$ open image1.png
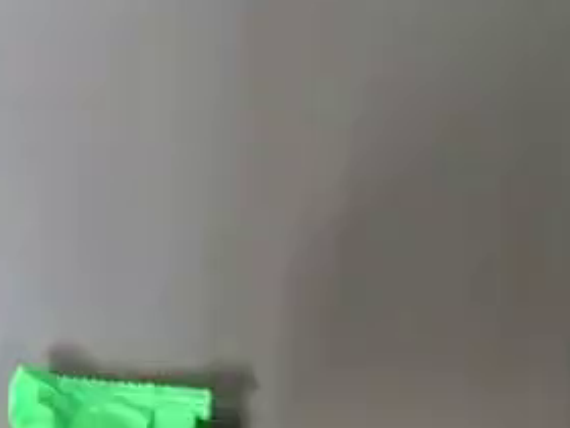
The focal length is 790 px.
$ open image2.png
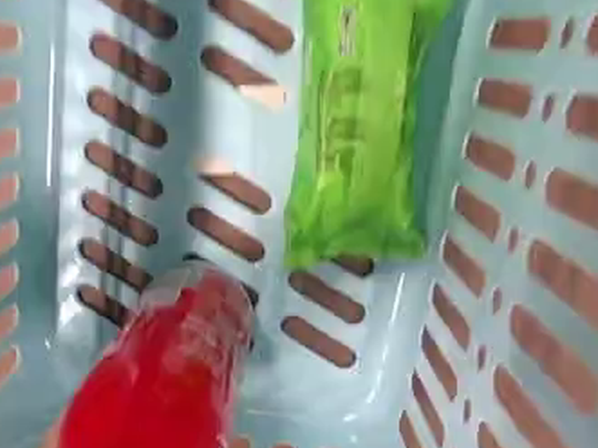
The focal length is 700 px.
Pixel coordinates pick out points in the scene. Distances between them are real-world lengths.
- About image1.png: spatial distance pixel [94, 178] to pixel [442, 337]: 4.6 in
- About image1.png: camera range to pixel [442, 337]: 9.7 in
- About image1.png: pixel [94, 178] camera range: 9.3 in
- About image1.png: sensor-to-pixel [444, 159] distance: 9.6 in
